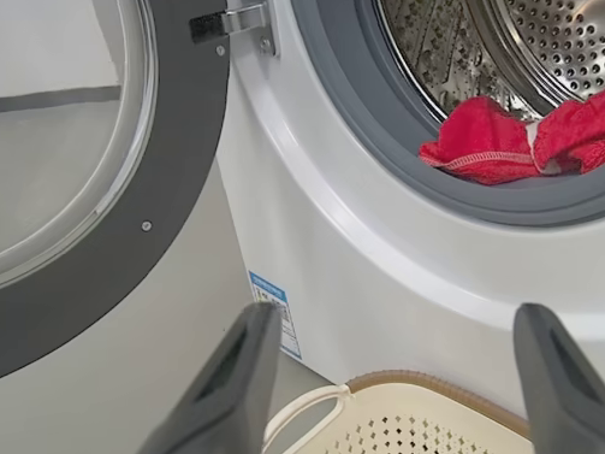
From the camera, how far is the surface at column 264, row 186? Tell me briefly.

Estimated at 587 millimeters.

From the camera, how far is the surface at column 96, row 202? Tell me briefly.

Estimated at 475 millimeters.

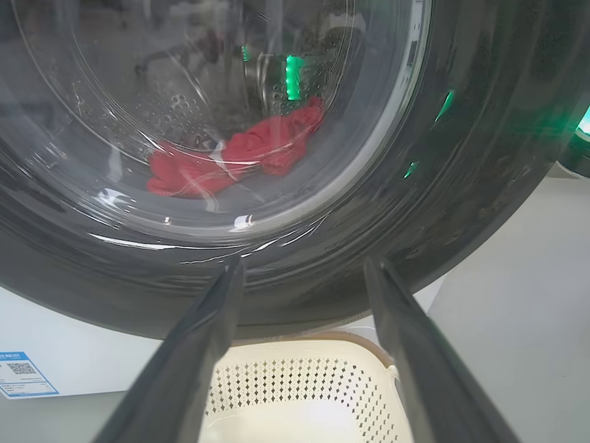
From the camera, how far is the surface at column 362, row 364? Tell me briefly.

Estimated at 396 millimeters.

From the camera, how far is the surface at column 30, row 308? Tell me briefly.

Estimated at 321 millimeters.

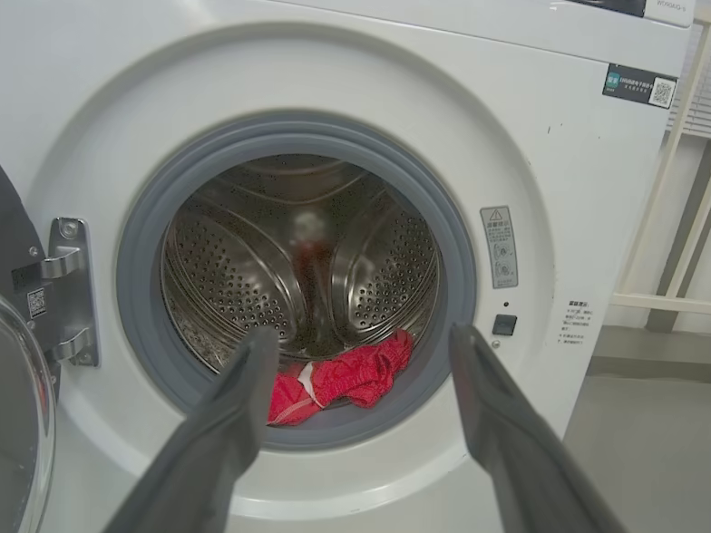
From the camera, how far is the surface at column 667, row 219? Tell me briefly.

Estimated at 1460 millimeters.

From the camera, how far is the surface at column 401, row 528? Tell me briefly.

Estimated at 480 millimeters.

